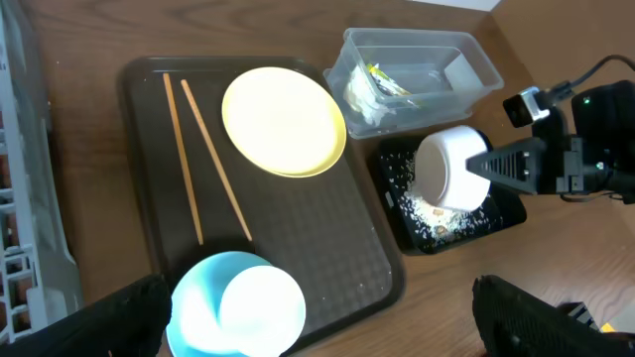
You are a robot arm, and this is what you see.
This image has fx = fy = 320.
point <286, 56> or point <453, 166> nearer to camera point <453, 166>
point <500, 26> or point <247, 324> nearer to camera point <247, 324>
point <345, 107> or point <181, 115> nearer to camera point <181, 115>
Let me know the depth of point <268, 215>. 41.2 centimeters
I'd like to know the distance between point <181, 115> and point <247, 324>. 28.1 centimeters
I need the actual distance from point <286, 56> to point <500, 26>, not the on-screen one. 72.8 centimeters
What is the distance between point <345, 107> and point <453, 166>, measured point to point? 21.5 centimeters
